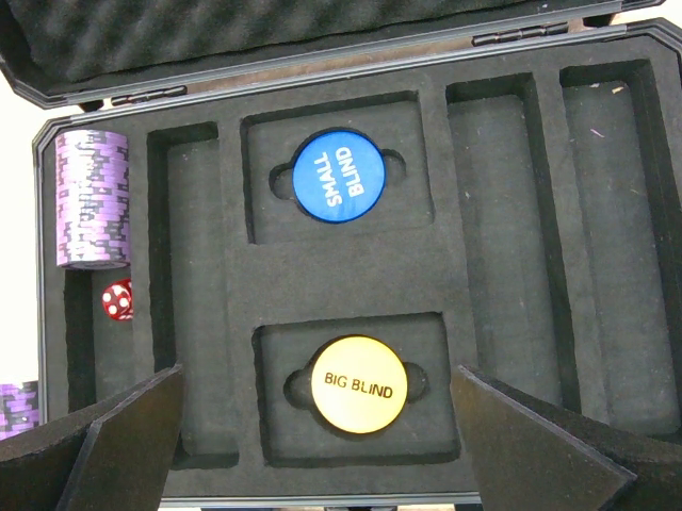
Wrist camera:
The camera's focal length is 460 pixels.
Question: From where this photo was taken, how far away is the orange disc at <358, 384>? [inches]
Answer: 9.1 in

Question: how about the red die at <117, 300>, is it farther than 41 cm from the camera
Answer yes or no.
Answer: no

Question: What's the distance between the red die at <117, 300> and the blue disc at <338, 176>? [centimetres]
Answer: 13.4 cm

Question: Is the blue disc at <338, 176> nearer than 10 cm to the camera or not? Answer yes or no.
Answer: no

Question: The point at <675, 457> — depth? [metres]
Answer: 0.066 m

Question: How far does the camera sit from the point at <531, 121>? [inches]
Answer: 9.0 in

